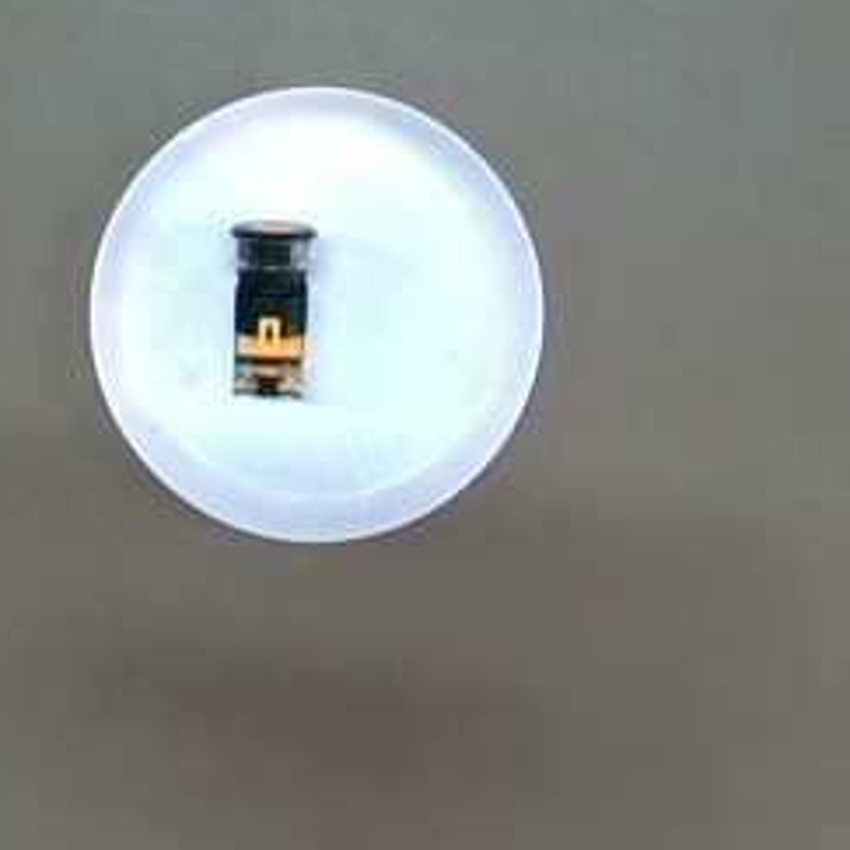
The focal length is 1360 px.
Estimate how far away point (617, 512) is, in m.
0.581
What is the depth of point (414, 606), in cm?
59.2
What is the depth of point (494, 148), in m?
0.556
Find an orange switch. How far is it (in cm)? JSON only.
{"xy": [274, 306], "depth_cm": 53.3}
